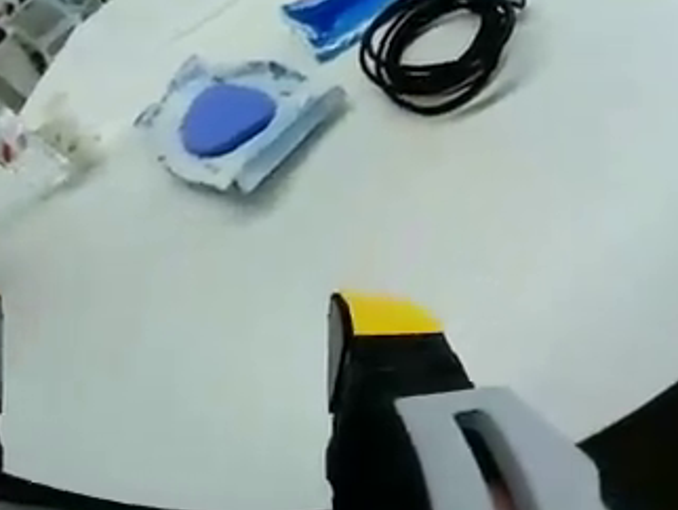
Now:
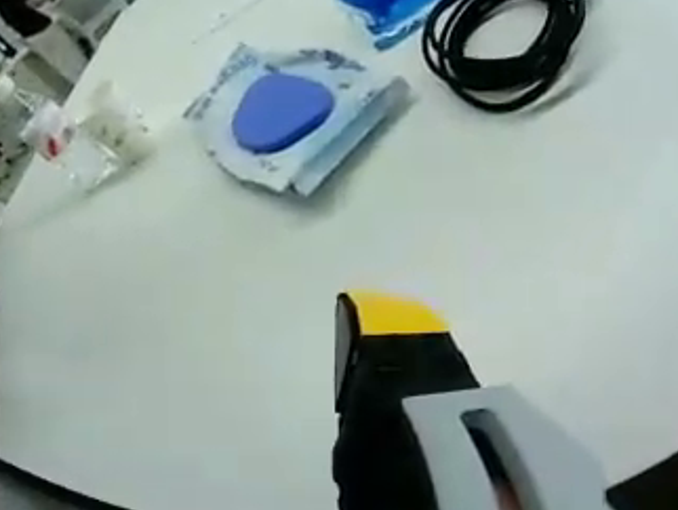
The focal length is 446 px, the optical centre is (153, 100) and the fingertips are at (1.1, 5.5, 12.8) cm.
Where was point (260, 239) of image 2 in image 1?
[205, 237]
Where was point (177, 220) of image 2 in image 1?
[128, 220]
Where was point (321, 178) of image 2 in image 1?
[261, 177]
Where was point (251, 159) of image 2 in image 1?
[197, 162]
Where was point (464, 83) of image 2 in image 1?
[399, 88]
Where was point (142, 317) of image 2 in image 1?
[95, 311]
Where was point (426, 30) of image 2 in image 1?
[364, 42]
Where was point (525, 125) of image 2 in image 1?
[455, 126]
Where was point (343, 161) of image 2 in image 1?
[283, 162]
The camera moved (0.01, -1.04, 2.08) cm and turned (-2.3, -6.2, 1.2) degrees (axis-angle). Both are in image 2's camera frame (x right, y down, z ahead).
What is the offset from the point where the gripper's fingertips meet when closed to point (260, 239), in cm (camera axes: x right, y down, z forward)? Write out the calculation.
Same point in image 1: (205, 237)
Lens distortion: too large to triangulate
Depth: about 28.1 cm
Right of the camera: about 7.1 cm
Down from the camera: about 9.3 cm
From the fingertips = (right, down, depth) - fingertips = (7.1, 9.3, 28.1) - (1.1, 5.5, 12.8) = (6.0, 3.8, 15.3) cm
Would closing now pinch that exact spot? no
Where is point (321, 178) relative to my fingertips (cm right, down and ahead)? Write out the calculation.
Same point in image 1: (261, 177)
Lens distortion: too large to triangulate
Depth: about 25.6 cm
Right of the camera: about 10.2 cm
Down from the camera: about 4.8 cm
From the fingertips = (right, down, depth) - fingertips = (10.2, 4.8, 25.6) - (1.1, 5.5, 12.8) = (9.1, -0.7, 12.8) cm
Would closing now pinch that exact spot? no
